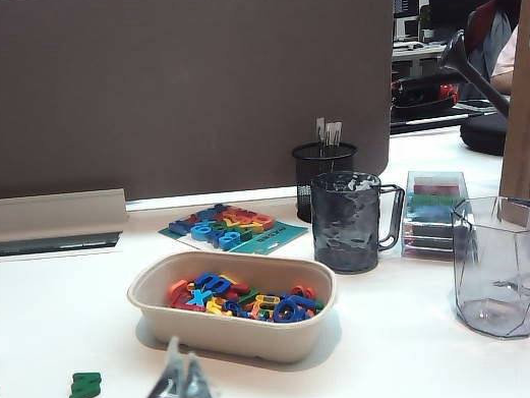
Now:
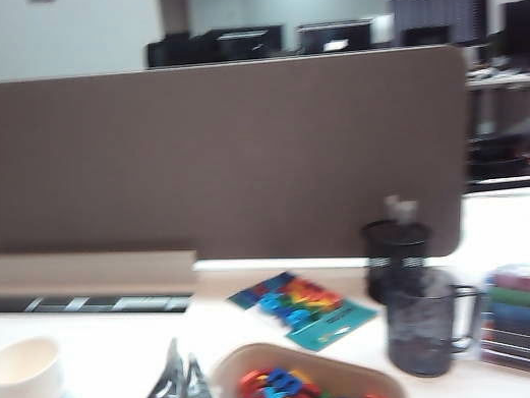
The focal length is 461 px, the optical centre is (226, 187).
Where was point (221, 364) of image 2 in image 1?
[147, 273]
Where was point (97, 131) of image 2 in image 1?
[7, 63]
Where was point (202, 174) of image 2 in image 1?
[127, 106]
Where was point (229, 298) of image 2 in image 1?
[160, 231]
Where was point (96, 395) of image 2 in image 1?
[14, 321]
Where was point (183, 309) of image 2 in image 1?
[112, 244]
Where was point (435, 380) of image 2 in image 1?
[362, 275]
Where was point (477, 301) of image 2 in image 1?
[398, 199]
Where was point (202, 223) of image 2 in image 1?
[130, 160]
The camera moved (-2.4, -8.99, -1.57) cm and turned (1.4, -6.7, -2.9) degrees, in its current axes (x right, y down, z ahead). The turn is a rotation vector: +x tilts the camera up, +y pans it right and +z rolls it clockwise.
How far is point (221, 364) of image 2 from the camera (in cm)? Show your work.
Same point in image 1: (147, 273)
Lens distortion: small
Without the rotation = (147, 273) rotated by (-1.4, 6.7, 2.9) degrees = (197, 281)
Disparity in y = 281 - 364 = -83 px
Pixels from centre = 281 - 187 = 94 px
Depth = (focal length * move down - pixels from centre * move ahead) / disparity = (461 * (-8.99) - 94 * (-1.57)) / (-83) = (-4144.39 - (-147.58)) / (-83) = -3996.81 / (-83) = 48.2 cm
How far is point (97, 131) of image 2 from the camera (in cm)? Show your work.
Same point in image 1: (7, 63)
Lens distortion: small
Without the rotation = (7, 63) rotated by (-1.4, 6.7, 2.9) degrees = (77, 71)
Disparity in y = 71 - 131 = -60 px
Pixels from centre = 71 - 187 = -116 px
Depth = (focal length * move down - pixels from centre * move ahead) / disparity = (461 * (-8.99) - (-116) * (-1.57)) / (-60) = (-4144.39 - 182.12) / (-60) = -4326.51 / (-60) = 72.1 cm
